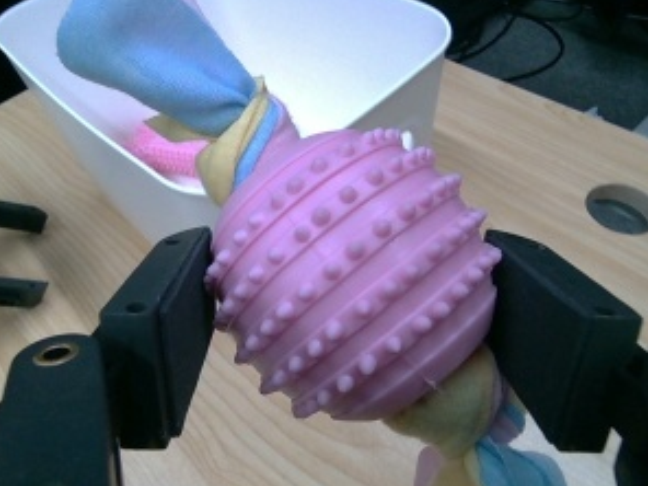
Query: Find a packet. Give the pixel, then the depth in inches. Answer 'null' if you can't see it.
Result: null
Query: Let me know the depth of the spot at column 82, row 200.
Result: around 16.0in
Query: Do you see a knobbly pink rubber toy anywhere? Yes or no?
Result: yes
